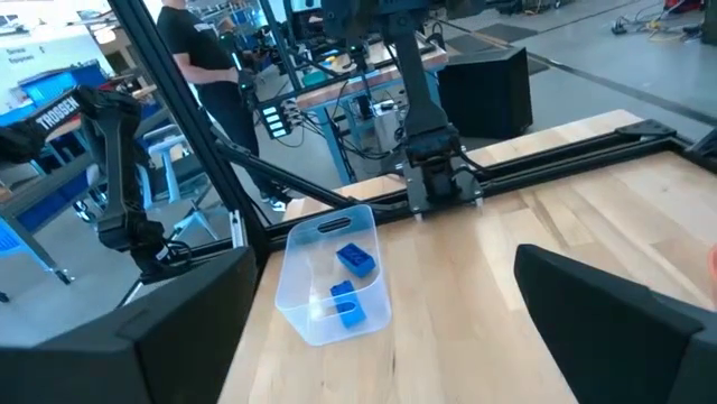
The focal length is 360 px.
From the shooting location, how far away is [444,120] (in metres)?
0.574

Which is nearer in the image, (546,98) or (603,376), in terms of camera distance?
(603,376)

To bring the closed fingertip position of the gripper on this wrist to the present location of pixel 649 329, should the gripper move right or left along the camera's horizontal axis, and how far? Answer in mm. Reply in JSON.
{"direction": "right", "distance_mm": 42}

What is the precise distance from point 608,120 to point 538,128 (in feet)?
6.186

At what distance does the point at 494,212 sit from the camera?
586 millimetres

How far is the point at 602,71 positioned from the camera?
9.362 feet

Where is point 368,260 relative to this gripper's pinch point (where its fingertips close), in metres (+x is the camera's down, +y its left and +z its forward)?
(0.075, -0.006, 0.438)

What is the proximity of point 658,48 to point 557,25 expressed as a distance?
1.665 metres

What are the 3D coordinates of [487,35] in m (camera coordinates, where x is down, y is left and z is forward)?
(-2.192, -1.754, 4.837)

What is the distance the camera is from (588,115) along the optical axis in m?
2.354

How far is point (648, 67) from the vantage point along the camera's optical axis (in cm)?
264.8

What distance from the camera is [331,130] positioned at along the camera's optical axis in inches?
75.42

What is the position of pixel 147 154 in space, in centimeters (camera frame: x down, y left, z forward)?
(-28.8, 135.7, 232.9)

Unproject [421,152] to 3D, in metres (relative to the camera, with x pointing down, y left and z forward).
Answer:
(-0.076, -0.105, 0.589)

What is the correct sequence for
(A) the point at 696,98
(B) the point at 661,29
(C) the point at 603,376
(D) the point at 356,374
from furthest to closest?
(B) the point at 661,29 → (A) the point at 696,98 → (D) the point at 356,374 → (C) the point at 603,376

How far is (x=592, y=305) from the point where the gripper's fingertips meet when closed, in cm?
5.1

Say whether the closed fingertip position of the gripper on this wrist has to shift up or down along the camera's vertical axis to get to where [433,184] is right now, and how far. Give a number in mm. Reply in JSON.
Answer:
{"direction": "up", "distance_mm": 44}

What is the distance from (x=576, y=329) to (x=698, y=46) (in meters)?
3.768

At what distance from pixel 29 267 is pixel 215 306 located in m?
4.398

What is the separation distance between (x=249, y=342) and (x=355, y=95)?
1469 millimetres

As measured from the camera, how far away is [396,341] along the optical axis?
441 millimetres

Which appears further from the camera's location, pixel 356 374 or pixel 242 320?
pixel 356 374

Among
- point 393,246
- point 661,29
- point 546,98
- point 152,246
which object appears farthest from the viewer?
point 661,29

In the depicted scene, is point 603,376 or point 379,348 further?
point 379,348

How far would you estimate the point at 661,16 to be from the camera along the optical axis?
3431 millimetres

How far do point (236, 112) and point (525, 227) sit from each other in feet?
5.921

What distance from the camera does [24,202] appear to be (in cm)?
273.3
